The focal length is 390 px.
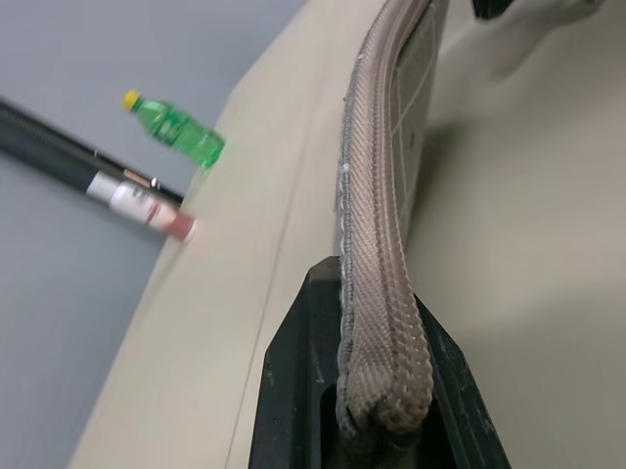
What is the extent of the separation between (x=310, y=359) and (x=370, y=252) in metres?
0.020

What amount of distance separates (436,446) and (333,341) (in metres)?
0.022

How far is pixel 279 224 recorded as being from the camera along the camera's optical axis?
1.113ft

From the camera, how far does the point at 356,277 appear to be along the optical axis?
0.206 feet

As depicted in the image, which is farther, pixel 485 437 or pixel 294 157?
pixel 294 157

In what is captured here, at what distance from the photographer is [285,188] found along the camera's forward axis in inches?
14.54

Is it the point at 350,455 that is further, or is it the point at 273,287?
the point at 273,287

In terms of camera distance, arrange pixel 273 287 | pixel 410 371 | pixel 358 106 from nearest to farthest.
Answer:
pixel 410 371 < pixel 358 106 < pixel 273 287

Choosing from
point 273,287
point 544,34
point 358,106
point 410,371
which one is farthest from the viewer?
point 273,287

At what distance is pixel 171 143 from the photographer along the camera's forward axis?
613 millimetres

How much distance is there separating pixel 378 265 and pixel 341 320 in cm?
1.1

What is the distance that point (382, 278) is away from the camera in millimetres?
62

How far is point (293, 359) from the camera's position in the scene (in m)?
0.064

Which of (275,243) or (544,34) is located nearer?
(544,34)

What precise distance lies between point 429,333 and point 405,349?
0.011 m

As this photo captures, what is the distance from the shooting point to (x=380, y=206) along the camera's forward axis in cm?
6.8

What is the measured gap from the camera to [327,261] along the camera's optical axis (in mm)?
82

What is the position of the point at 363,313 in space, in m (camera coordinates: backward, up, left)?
(-0.060, -0.012, -0.008)

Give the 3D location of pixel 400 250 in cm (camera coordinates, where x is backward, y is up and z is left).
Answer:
(-6.6, -0.2, -1.5)

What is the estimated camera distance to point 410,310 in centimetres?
6.1

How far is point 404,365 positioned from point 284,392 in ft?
0.062

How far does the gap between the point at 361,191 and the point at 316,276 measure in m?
0.019

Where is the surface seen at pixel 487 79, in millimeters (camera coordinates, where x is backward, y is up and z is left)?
(-201, 84, -93)
